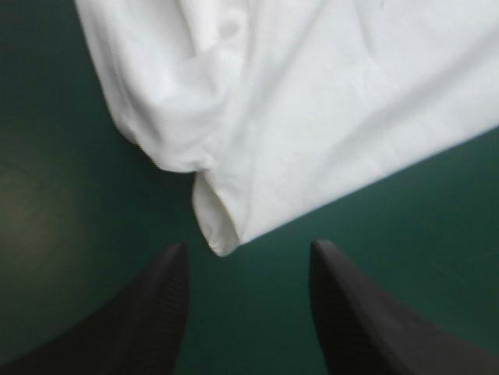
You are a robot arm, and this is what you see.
If I wanted my jaws lined up with the T-shirt located at (x=312, y=102), how far would I slide sideways in millimetres?
Answer: 38 millimeters right.
In the direction the gripper is pointing, how far off is the T-shirt located at (x=312, y=102) in millimetres?
Answer: 122 millimeters.
In the wrist camera, up or down from the end effector centerline, how far is the T-shirt located at (x=312, y=102) in millimetres?
Answer: 28 millimeters up.
